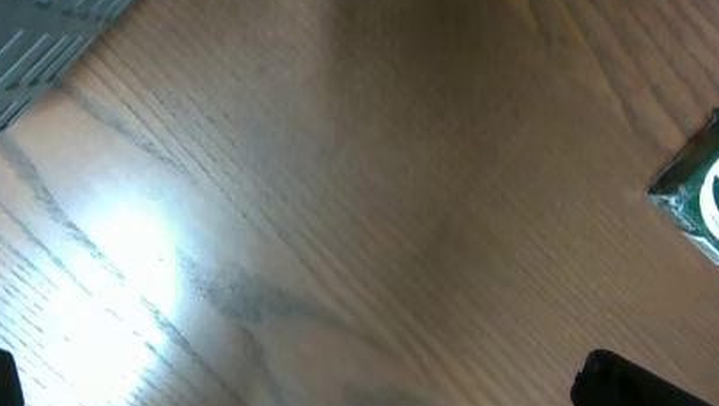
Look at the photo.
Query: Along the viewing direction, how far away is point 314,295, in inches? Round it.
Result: Approximately 13 in.
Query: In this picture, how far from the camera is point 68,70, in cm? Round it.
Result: Approximately 28 cm.
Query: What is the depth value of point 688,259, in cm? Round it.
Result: Approximately 35 cm.
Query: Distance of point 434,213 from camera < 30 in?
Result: Yes.
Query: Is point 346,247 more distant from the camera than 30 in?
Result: No.
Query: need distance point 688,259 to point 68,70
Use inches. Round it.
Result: Approximately 14 in.
